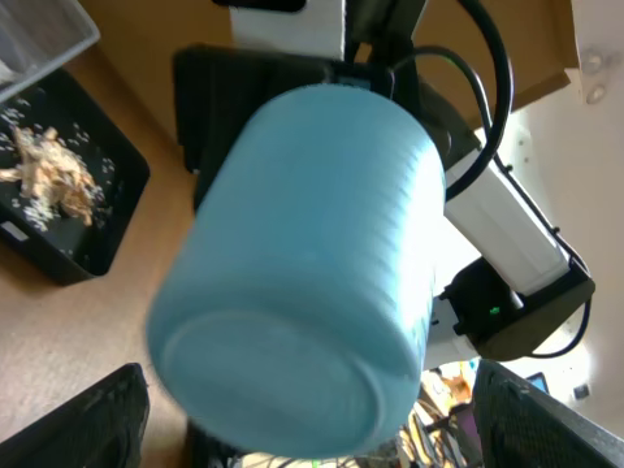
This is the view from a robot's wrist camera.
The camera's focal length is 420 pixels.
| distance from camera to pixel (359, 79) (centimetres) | 19 |
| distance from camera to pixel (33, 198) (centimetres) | 46 |
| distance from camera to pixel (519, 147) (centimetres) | 294 |
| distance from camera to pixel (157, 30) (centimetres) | 75 |
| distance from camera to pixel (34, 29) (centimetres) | 55 |
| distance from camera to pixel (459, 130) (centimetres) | 28 |
